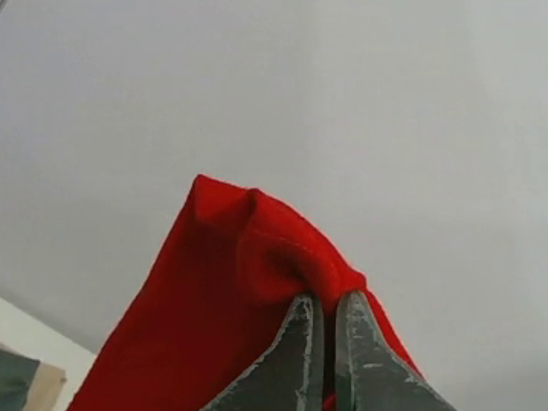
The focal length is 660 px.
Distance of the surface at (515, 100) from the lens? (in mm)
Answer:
About 767 millimeters.
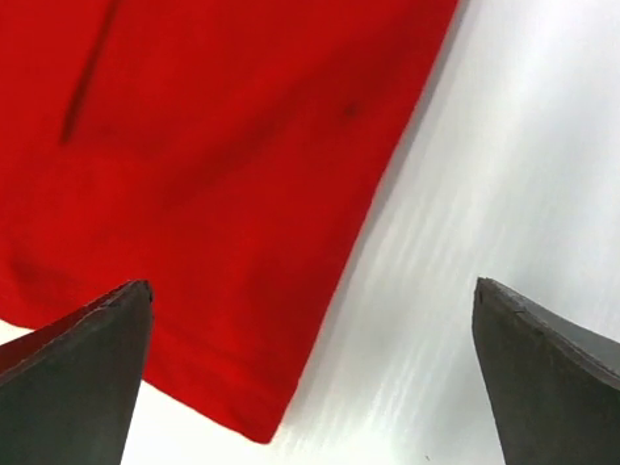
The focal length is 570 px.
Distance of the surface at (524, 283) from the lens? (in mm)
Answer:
About 185 millimeters.
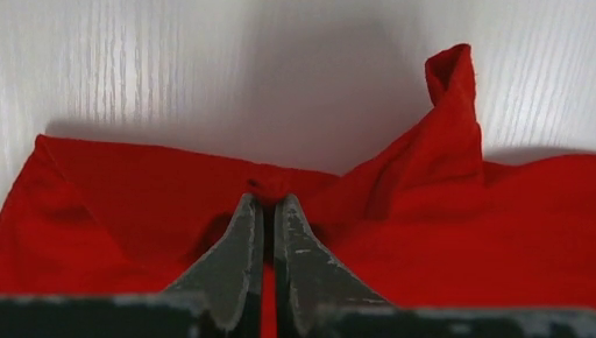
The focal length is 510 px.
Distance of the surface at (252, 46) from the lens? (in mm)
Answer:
About 217 millimeters.
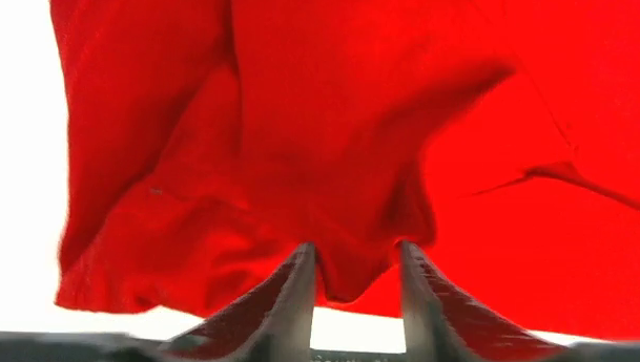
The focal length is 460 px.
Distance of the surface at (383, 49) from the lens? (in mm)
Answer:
About 199 millimeters.
